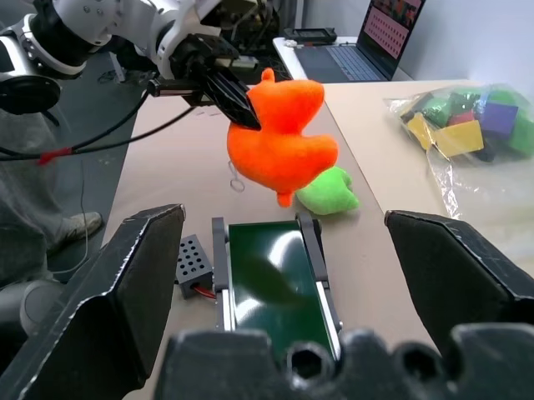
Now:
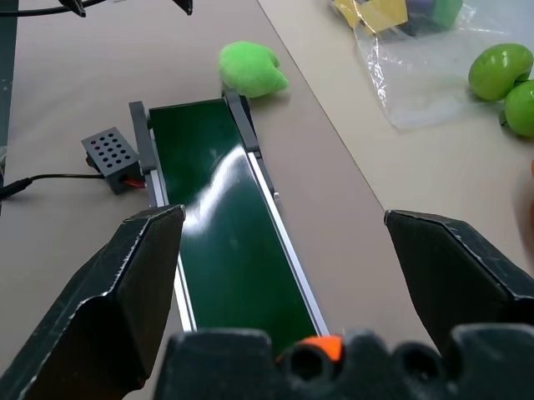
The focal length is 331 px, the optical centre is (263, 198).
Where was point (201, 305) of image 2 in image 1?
out of view
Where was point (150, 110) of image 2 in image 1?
[229, 226]
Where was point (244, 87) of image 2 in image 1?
[315, 206]
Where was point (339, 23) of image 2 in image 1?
[412, 145]
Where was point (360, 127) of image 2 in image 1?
hidden
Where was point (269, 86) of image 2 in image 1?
[339, 206]
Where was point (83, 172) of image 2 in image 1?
hidden
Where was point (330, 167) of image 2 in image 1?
[398, 297]
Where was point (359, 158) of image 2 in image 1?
hidden
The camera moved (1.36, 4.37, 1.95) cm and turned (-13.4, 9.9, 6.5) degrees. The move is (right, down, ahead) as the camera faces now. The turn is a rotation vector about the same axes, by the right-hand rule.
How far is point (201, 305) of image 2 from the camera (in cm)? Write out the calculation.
Same point in image 1: out of view, so can't triangulate
Depth ~ 22.8 cm
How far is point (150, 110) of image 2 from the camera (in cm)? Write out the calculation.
Same point in image 1: (229, 226)
Lens distortion: small
Without the rotation = (229, 226) rotated by (13.4, -9.9, -6.5) degrees = (168, 155)
Shift in y = 155 - 110 = 45 px
Pixels from centre = 155 - 198 = -43 px
Depth = (focal length * move down - pixels from centre * move ahead) / shift = (331 * 4.37 - (-43) * 1.95) / 45 = (1446.47 - (-83.85)) / 45 = 1530.32 / 45 = 34.0 cm
